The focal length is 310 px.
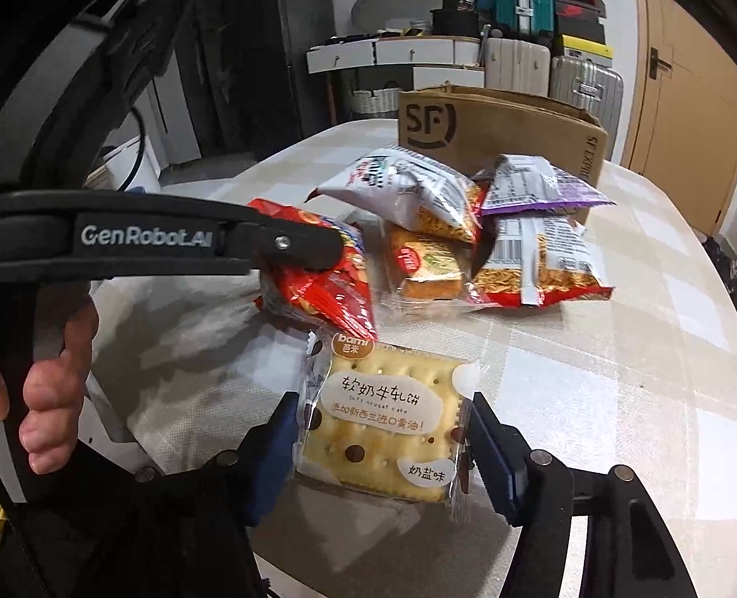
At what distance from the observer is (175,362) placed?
0.177 meters

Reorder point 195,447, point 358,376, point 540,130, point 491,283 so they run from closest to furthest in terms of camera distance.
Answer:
point 358,376
point 195,447
point 491,283
point 540,130

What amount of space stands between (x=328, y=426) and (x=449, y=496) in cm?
5.1

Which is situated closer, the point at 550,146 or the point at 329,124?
the point at 550,146

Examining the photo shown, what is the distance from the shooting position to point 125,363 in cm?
18.0

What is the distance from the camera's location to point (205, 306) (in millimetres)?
212

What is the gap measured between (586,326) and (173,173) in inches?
139.91

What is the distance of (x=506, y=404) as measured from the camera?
0.139m

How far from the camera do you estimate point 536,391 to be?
141mm

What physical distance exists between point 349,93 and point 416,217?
188.4cm

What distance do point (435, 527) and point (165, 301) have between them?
260 mm

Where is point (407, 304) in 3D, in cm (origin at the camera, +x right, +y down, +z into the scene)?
(2.3, 0.3, 18.1)

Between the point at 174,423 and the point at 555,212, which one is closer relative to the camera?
the point at 174,423

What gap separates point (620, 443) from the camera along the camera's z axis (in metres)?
0.108

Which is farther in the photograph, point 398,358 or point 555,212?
point 555,212

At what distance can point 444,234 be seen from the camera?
178mm

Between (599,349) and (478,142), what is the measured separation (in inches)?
8.57

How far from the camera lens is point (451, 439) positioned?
0.093 meters

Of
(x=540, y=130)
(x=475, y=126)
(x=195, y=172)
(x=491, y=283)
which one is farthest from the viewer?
(x=195, y=172)

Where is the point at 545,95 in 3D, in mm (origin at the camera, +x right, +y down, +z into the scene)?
(838, -1024, 1046)

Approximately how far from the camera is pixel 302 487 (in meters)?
0.119

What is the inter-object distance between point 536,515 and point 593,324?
172mm

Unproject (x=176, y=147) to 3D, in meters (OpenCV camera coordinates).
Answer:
(-2.096, -1.696, 2.515)
